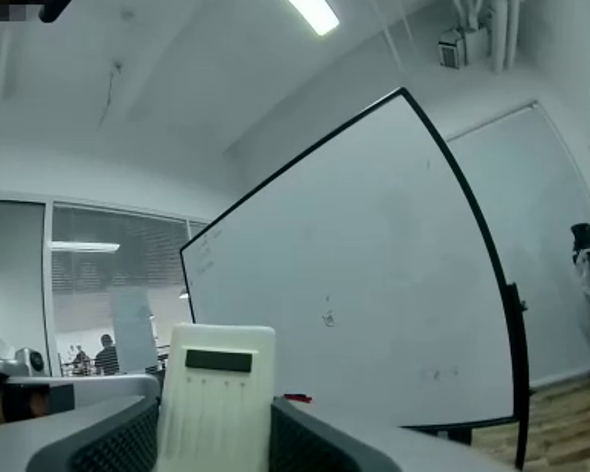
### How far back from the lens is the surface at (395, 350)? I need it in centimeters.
Close to 59.0 centimeters.

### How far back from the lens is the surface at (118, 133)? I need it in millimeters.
That's 1891 millimeters.

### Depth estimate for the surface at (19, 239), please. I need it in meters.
I'd estimate 0.839 meters.

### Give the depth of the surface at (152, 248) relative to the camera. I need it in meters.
About 1.728 meters from the camera.

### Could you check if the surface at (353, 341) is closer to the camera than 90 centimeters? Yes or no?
yes

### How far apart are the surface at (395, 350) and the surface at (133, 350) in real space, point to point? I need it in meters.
About 1.619 meters apart.

